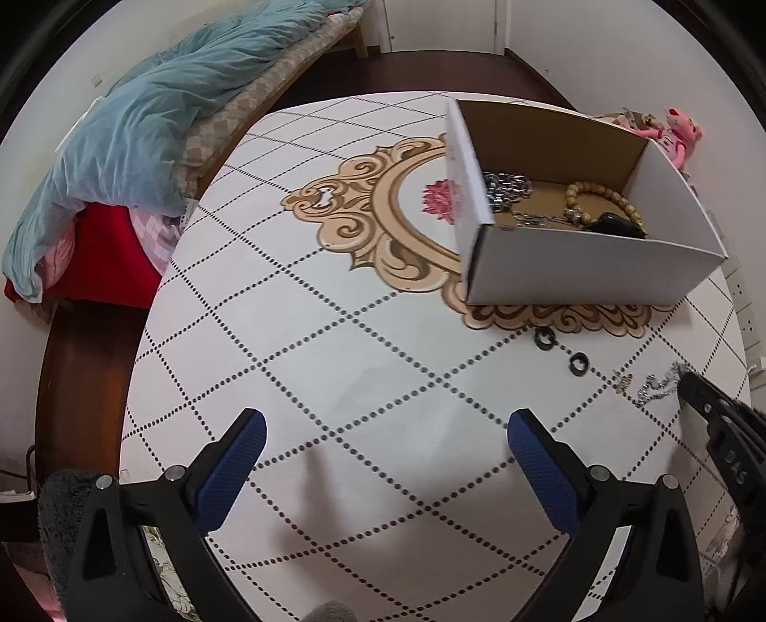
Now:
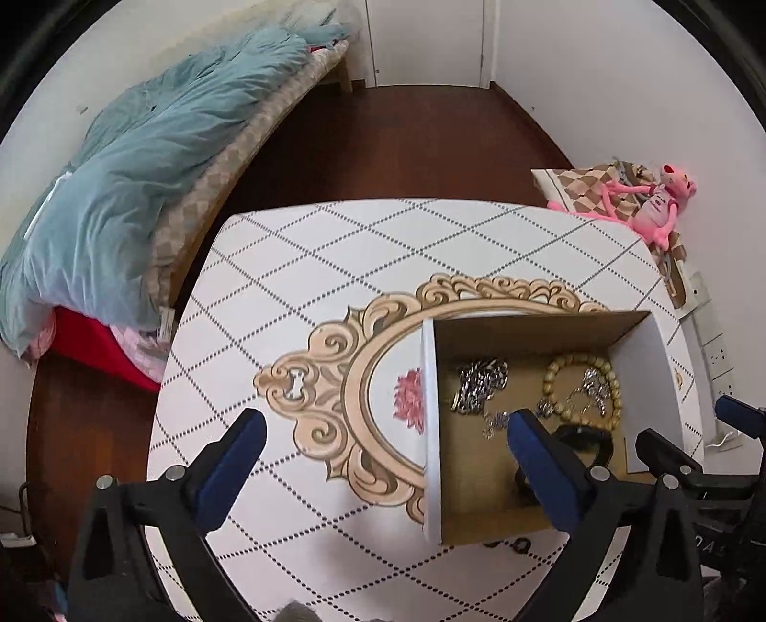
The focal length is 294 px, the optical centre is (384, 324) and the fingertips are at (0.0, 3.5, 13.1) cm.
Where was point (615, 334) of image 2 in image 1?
[626, 169]
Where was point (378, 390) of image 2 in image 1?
[406, 194]
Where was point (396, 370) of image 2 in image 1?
[424, 180]
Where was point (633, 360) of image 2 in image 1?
[648, 188]
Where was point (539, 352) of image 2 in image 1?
[557, 181]
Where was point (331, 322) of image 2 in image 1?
[360, 156]
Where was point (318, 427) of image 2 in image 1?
[345, 225]
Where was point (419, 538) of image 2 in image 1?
[458, 330]
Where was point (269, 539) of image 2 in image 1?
[273, 350]
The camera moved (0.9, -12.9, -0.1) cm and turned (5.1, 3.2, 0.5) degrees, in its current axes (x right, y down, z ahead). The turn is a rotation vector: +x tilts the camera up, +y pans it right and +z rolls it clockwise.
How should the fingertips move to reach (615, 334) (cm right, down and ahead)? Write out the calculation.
Same point in image 1: (626, 169)
Lens distortion: too large to triangulate
Estimated depth ≈ 18.0 cm
Right of the camera ≈ 18.2 cm
Down from the camera ≈ 0.8 cm
Offset = (right, down, depth) - fingertips = (18.2, 0.8, 18.0) - (0.0, 3.5, 13.1) = (18.2, -2.7, 4.9) cm
Would the fingertips close on that exact spot? no
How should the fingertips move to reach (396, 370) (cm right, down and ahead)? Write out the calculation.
Same point in image 1: (424, 180)
Lens distortion: too large to triangulate
Estimated depth ≈ 22.2 cm
Right of the camera = (x - centre x) * depth / focal length = (396 - 384) * 22.2 / 294 = 0.9 cm
Down from the camera = (y - centre y) * depth / focal length = (370 - 324) * 22.2 / 294 = 3.5 cm
Offset = (right, down, depth) - fingertips = (0.9, 3.5, 22.2) - (0.0, 3.5, 13.1) = (0.9, 0.0, 9.1) cm
Would the fingertips close on that exact spot? no
